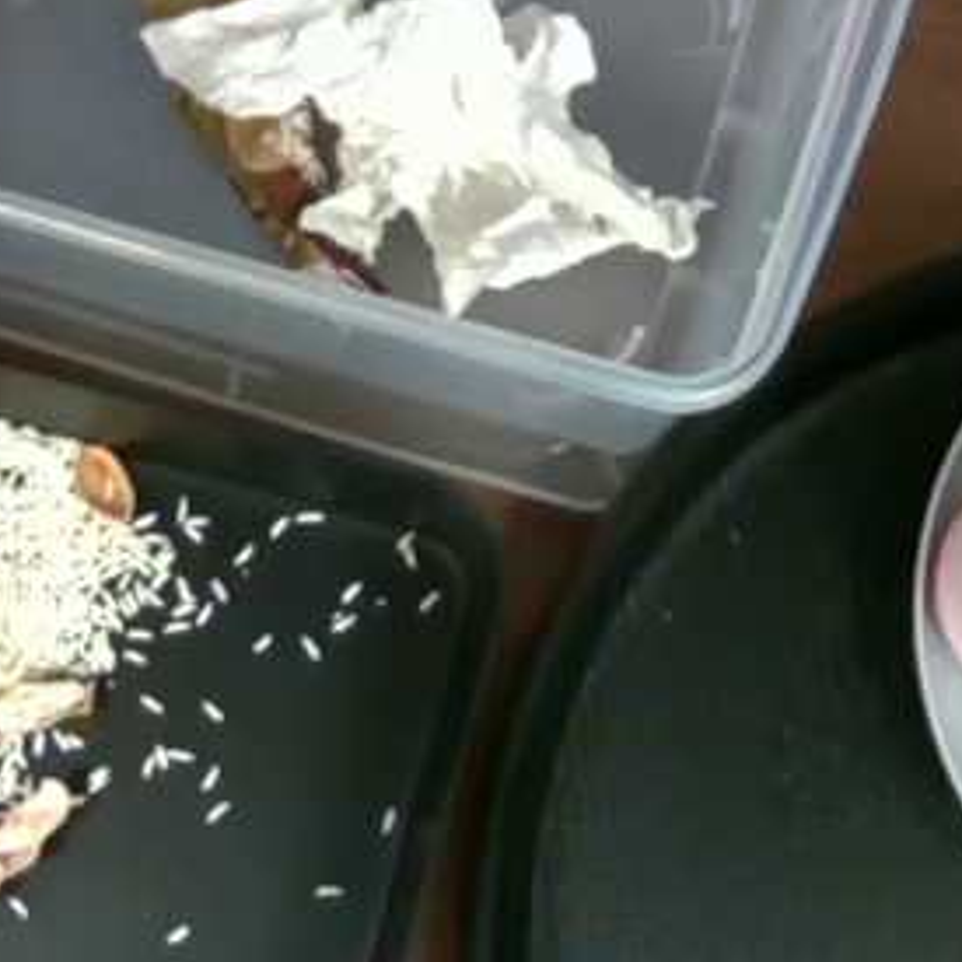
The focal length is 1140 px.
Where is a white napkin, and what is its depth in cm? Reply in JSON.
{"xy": [435, 78], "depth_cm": 26.9}
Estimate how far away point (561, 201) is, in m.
0.265
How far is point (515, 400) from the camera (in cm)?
25.0
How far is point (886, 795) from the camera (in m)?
0.283
